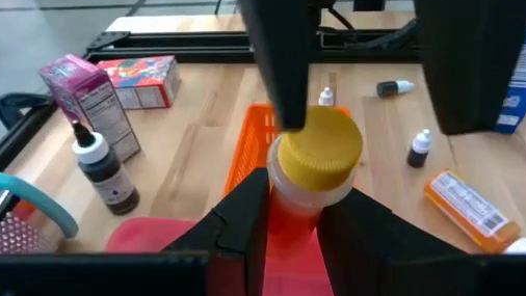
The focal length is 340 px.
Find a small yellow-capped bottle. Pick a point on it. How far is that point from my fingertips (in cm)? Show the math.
Where the fingertips would meet: pixel (291, 183), depth ≈ 11.0 cm
Small yellow-capped bottle: pixel (314, 154), depth ≈ 6.5 cm
Ahead = object depth − fingertip depth = 6.5 − 11.0 = -4.5 cm
Right of the fingertips ≈ 0.0 cm
Down from the fingertips ≈ -1.3 cm
Distance = √(ahead² + right² + down²) = √((-4.5)² + 0.0² + (-1.3)²) = 4.7 cm
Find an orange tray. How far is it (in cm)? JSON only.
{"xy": [259, 133], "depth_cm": 39.1}
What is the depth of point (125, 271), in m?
0.035
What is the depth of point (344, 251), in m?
0.078
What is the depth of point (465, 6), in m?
0.059
